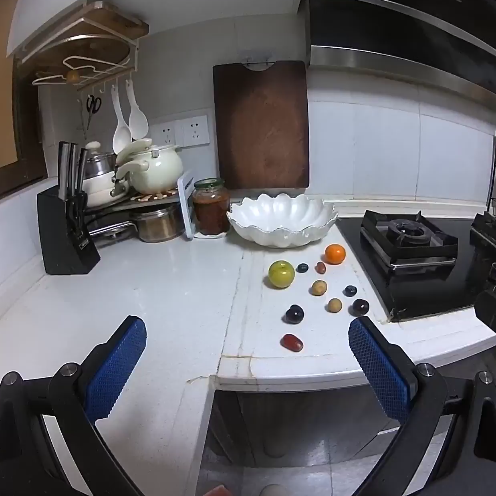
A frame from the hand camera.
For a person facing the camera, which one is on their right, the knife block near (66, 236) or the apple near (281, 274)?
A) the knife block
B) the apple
A
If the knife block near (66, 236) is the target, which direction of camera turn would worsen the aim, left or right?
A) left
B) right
B
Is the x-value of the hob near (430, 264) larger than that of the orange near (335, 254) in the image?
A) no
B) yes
B
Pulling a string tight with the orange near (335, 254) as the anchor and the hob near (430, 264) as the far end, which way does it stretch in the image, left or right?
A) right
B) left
A
